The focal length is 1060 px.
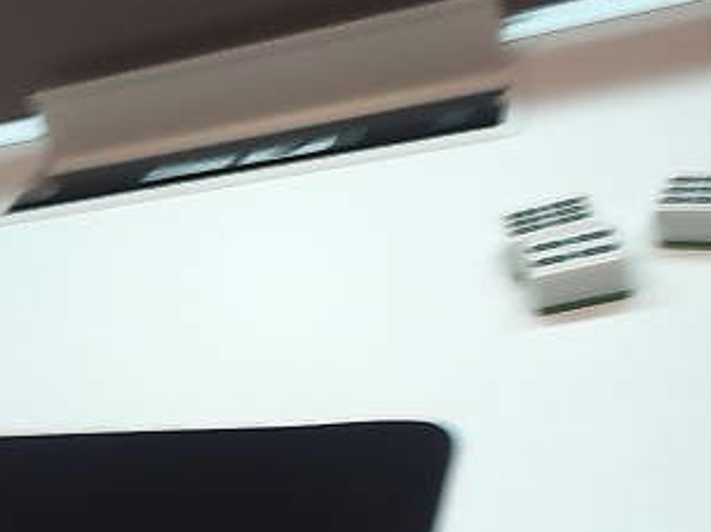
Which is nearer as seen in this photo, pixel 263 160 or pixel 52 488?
pixel 52 488

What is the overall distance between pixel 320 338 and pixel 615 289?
0.14 meters

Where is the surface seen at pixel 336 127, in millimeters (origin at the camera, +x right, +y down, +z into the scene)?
(-13, -98, 755)

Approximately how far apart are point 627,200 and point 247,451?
0.797 ft

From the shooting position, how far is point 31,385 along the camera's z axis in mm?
569

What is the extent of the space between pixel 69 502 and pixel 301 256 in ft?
0.67

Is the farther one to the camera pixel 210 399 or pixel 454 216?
pixel 454 216

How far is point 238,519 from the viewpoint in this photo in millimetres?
432

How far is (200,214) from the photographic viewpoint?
69.4 centimetres

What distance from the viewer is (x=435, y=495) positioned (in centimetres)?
41.6

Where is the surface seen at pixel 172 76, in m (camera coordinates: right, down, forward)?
(-0.139, -0.145, 0.801)

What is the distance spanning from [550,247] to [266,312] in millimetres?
154

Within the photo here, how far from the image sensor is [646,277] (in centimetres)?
50.5

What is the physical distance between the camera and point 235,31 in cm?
81.0

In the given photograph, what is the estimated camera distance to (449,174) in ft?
2.12

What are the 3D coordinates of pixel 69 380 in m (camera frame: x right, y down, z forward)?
(-0.153, 0.062, 0.561)

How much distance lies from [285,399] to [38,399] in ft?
0.48

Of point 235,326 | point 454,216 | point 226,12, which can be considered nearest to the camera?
point 235,326

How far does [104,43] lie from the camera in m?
0.83

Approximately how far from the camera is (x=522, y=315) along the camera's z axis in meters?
0.51

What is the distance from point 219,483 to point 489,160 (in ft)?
0.94

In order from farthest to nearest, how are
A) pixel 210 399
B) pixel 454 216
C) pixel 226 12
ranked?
pixel 226 12
pixel 454 216
pixel 210 399
